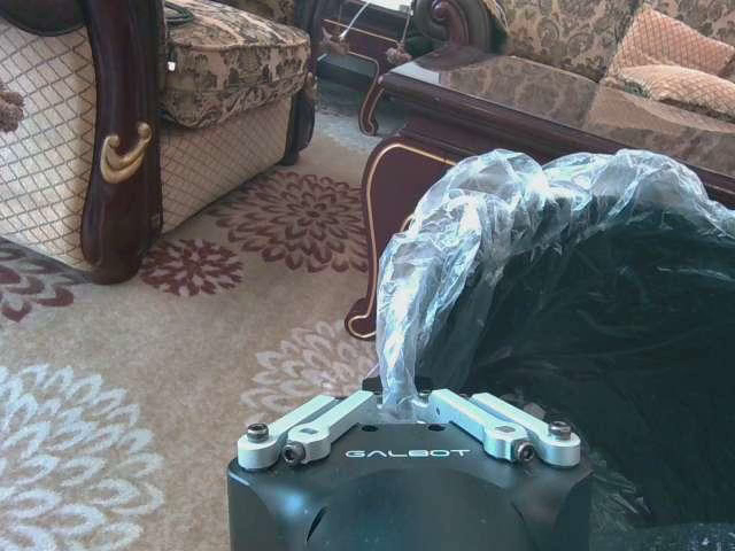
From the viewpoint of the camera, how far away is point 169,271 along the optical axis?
96.3 cm

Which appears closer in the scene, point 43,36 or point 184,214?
point 43,36

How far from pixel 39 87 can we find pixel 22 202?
201 millimetres

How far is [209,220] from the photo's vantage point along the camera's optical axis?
1153 millimetres

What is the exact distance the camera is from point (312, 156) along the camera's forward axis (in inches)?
65.35

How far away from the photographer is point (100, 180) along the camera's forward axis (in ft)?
2.45

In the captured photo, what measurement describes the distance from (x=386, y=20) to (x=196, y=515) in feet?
5.90

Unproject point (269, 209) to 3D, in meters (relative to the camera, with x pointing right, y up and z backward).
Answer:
(-0.280, 0.201, -1.270)

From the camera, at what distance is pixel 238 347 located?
0.84 metres

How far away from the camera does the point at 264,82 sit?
102.2cm

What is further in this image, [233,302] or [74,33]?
[233,302]

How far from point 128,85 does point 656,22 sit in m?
2.14

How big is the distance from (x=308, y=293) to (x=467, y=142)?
50.0 centimetres

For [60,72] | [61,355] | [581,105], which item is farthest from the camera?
[581,105]

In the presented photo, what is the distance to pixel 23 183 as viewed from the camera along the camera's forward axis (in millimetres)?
749

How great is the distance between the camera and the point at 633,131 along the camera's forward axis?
0.70 metres

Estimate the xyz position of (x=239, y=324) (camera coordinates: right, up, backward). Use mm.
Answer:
(-254, -85, -886)

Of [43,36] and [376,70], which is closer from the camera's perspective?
[43,36]

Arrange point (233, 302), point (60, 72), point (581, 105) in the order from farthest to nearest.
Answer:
point (233, 302) → point (581, 105) → point (60, 72)

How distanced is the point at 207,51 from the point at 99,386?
24.22 inches

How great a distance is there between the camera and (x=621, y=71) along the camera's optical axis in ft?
5.96

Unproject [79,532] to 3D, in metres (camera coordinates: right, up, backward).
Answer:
(-0.349, -0.303, -0.542)

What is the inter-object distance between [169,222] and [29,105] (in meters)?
0.34
